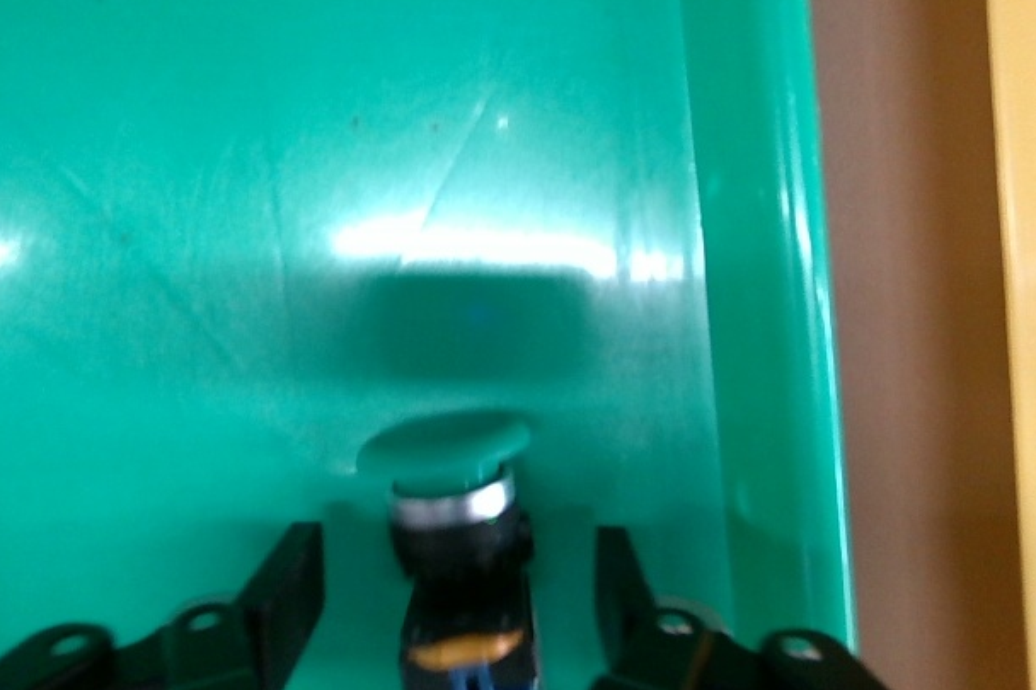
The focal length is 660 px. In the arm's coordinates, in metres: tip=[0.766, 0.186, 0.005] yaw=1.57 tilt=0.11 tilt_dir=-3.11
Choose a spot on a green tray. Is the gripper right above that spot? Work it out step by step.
Green tray: pixel (316, 178)
Where the gripper would land: (463, 557)
Gap right in the picture ≈ -0.036 m
Gap up in the picture ≈ 0.095 m
Picture right, in the arm's axes = (cos(yaw), sin(yaw)) = (cos(1.57), sin(1.57)) = (0.001, 1.000)
Picture up, in the arm's axes = (-sin(yaw), cos(yaw)) = (-1.000, 0.001)
Move = gap right × picture right + gap up × picture up = -0.036 × (0.001, 1.000) + 0.095 × (-1.000, 0.001) = (-0.095, -0.036) m
Target = tip + move = (0.766, 0.186) + (-0.095, -0.036) = (0.671, 0.150) m
Length of the move = √((-0.095)² + (-0.036)²) = 0.102 m
Lined up (within 0.02 m)? 0.102 ≥ 0.02, so no
